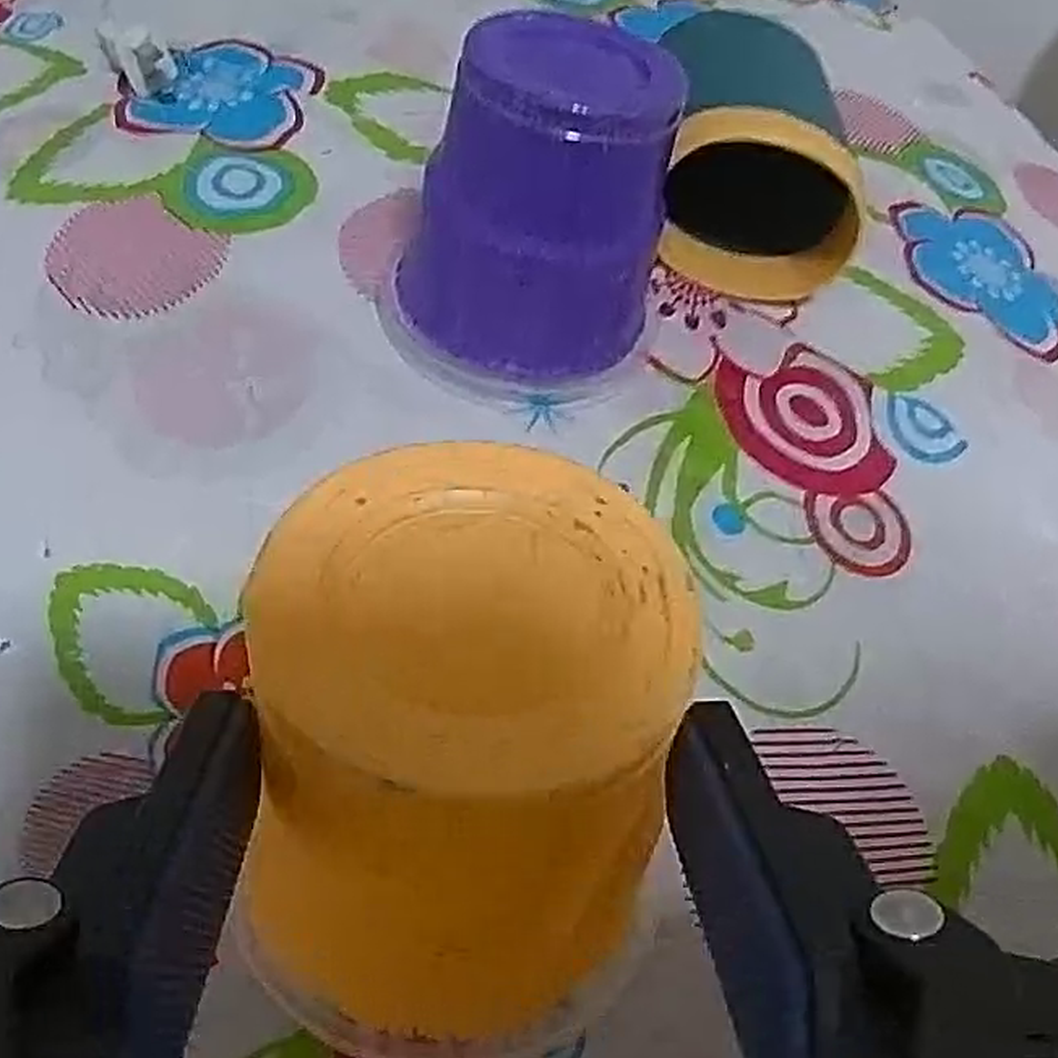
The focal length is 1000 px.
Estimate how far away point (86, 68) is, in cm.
34.4
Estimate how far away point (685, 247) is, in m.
0.298
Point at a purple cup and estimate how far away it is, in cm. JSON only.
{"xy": [537, 227], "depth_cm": 22.1}
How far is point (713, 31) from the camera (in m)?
0.305
